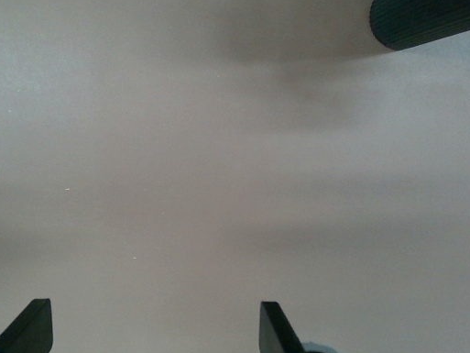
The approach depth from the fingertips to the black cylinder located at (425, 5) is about 9 in.
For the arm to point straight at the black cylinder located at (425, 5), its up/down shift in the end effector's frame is 9 in up.
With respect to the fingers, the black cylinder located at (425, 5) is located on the right.
